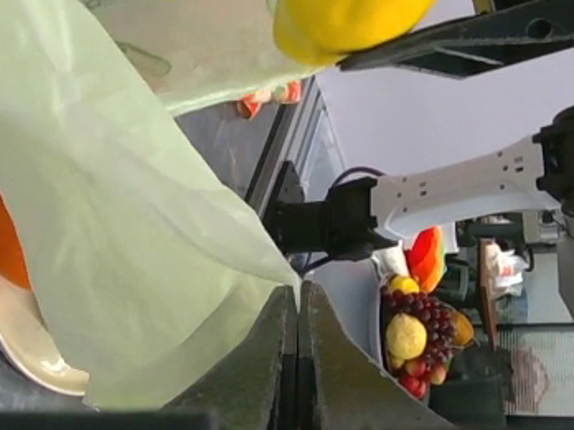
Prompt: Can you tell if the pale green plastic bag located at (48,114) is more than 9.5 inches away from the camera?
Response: nope

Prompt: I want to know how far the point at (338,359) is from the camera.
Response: 9.8 centimetres

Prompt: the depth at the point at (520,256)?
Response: 378.8 centimetres

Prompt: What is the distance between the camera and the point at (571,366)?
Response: 433.6 centimetres

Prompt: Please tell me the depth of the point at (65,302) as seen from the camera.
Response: 18.2 centimetres

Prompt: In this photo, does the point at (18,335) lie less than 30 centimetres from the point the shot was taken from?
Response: nope

